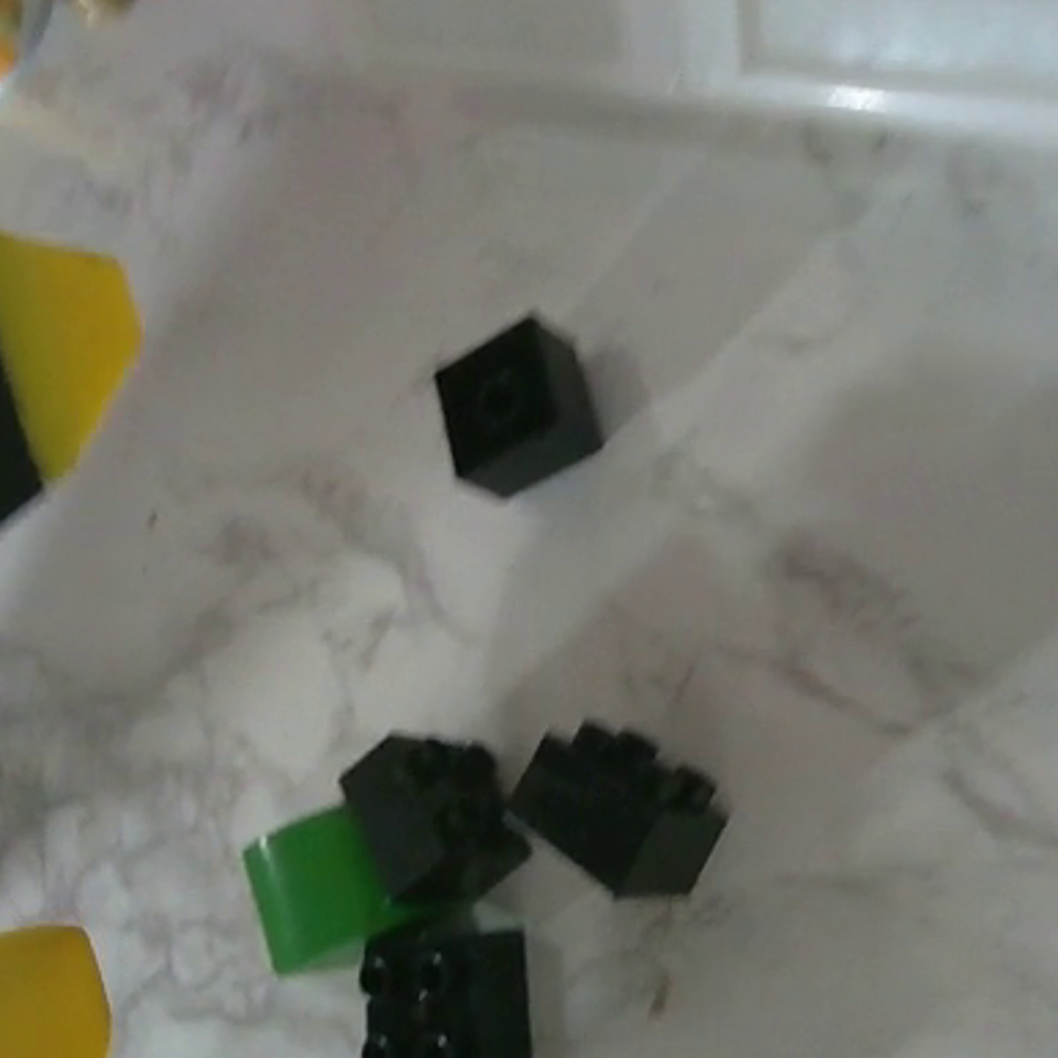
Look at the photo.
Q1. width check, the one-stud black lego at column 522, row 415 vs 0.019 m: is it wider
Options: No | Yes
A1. Yes

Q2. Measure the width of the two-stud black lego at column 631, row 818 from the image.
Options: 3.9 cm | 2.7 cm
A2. 2.7 cm

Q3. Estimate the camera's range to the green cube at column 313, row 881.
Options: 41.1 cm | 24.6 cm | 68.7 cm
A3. 24.6 cm

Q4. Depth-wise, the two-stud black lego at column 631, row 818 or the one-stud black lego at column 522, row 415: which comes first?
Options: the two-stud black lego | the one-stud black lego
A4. the two-stud black lego

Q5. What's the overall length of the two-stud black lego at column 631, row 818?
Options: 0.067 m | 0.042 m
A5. 0.042 m

